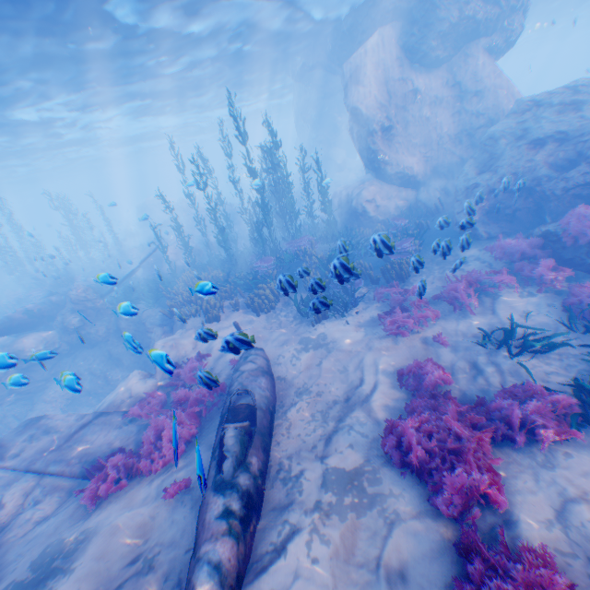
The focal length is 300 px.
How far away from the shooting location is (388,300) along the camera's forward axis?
10984 mm

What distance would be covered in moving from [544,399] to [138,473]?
27.3ft

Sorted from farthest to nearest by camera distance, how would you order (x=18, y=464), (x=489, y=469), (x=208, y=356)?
(x=208, y=356)
(x=18, y=464)
(x=489, y=469)

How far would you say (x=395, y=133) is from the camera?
1656 cm

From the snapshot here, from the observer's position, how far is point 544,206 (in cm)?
1085

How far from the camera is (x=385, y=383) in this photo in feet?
25.0

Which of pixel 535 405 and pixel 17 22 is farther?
pixel 17 22

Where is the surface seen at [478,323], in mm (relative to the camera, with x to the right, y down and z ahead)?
(5338, 816, 8562)

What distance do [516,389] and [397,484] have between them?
3274 mm

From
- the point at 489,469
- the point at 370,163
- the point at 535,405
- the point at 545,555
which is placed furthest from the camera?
the point at 370,163

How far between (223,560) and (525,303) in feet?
31.2

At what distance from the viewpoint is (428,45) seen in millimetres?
15516

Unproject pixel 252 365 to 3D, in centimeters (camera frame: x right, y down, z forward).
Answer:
(-126, 208, 870)

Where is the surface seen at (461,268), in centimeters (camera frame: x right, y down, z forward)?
(605, -96, 1073)

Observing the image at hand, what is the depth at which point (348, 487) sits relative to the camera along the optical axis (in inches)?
196

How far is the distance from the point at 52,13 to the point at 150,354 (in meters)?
15.3

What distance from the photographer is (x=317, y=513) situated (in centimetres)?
465

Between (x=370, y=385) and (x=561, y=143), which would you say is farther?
(x=561, y=143)

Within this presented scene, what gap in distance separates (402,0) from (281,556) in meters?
23.4

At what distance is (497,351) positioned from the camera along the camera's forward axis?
758 centimetres

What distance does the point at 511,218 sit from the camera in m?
11.7

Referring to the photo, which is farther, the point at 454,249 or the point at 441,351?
the point at 454,249

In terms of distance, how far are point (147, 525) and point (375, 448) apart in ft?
14.2
